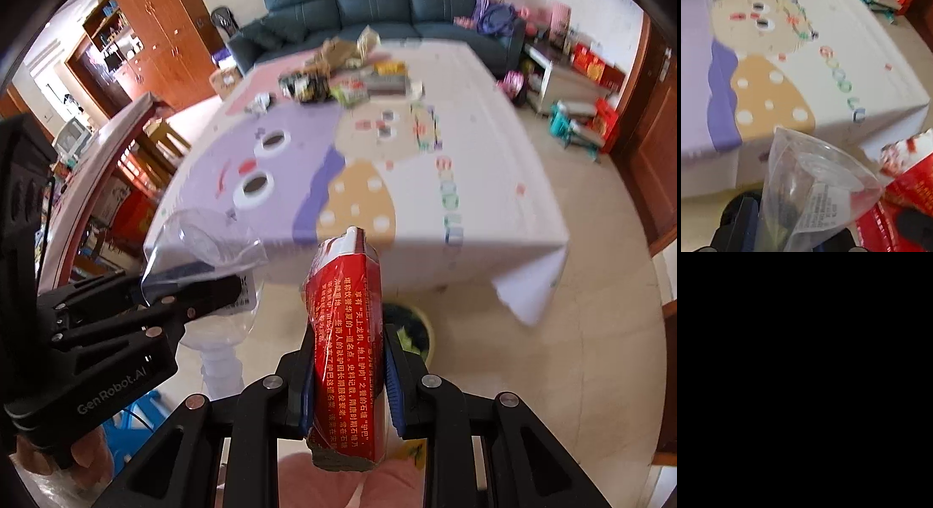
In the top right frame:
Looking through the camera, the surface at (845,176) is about 9.7 cm away.
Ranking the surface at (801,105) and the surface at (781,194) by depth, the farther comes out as the surface at (801,105).
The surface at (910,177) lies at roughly 14.4 cm from the camera.
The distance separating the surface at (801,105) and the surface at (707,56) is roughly 13.9 cm.
